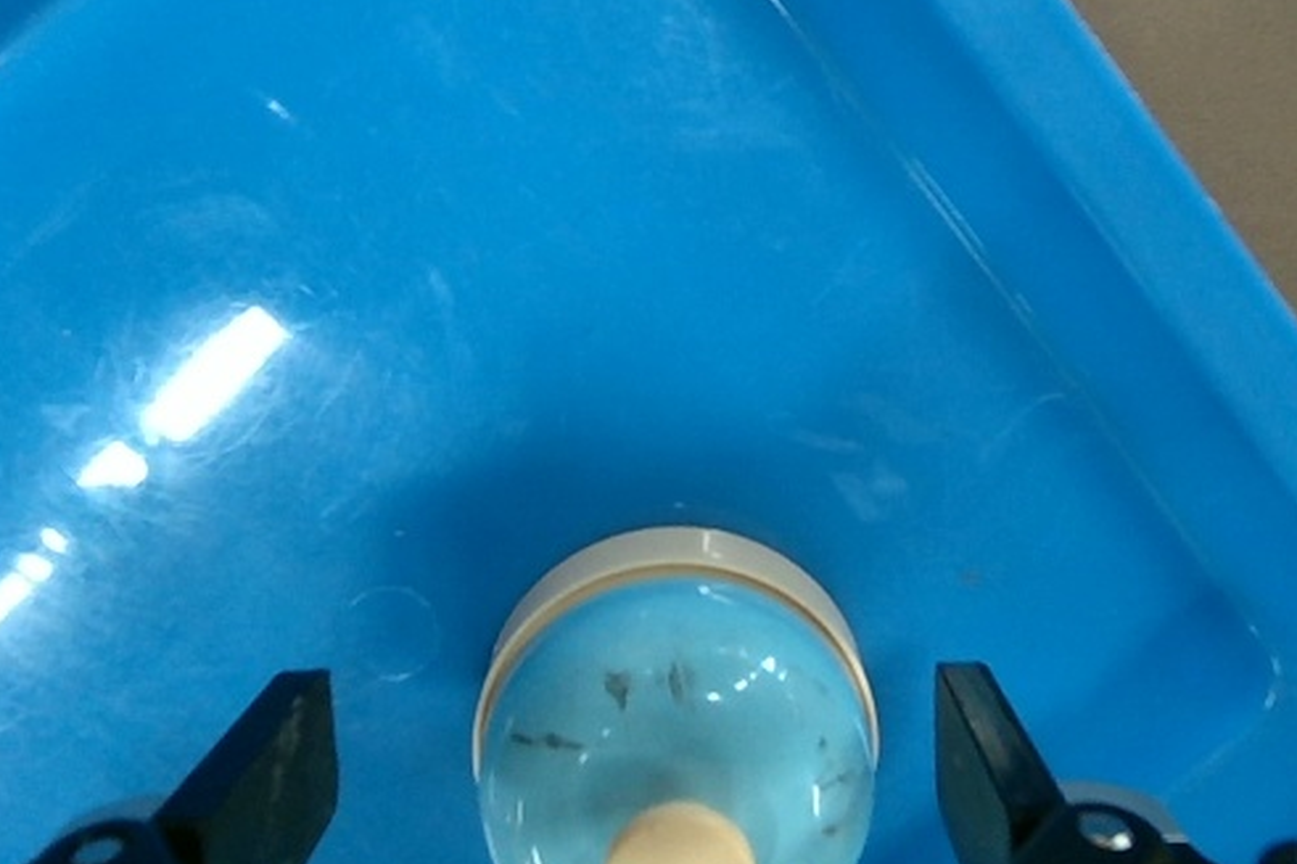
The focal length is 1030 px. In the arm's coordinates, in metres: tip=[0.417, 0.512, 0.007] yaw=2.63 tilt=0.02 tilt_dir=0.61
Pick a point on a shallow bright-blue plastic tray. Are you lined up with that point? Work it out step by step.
Shallow bright-blue plastic tray: at (1118, 231)
Where the gripper would land: (633, 685)
Offset right in the picture ≈ 0.067 m
Offset up in the picture ≈ 0.073 m
Picture right, in the arm's axes = (cos(yaw), sin(yaw)) = (cos(2.63), sin(2.63)) = (-0.872, 0.490)
Picture up, in the arm's axes = (-sin(yaw), cos(yaw)) = (-0.490, -0.872)
Move = offset right · picture right + offset up · picture up = 0.067 · (-0.872, 0.490) + 0.073 · (-0.490, -0.872) = (-0.094, -0.031) m
Target = tip + move = (0.417, 0.512) + (-0.094, -0.031) = (0.323, 0.481) m
Distance to move = √((-0.094)² + (-0.031)²) = 0.099 m
Lined up (within 0.02 m)? 0.099 ≥ 0.02, so no
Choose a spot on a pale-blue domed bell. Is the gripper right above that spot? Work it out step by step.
Pale-blue domed bell: at (674, 741)
Where the gripper would land: (633, 685)
Offset right in the picture ≈ 0.007 m
Offset up in the picture ≈ 0.006 m (measured parallel to the ground, though from here the point appears below the landing spot)
Picture right, in the arm's axes = (cos(yaw), sin(yaw)) = (cos(2.63), sin(2.63)) = (-0.872, 0.490)
Picture up, in the arm's axes = (-sin(yaw), cos(yaw)) = (-0.490, -0.872)
Move = offset right · picture right + offset up · picture up = 0.007 · (-0.872, 0.490) + 0.006 · (-0.490, -0.872) = (-0.009, -0.002) m
Target = tip + move = (0.417, 0.512) + (-0.009, -0.002) = (0.408, 0.510) m
Distance to move = √((-0.009)² + (-0.002)²) = 0.009 m
Lined up (within 0.02 m)? 0.009 < 0.02, so yes
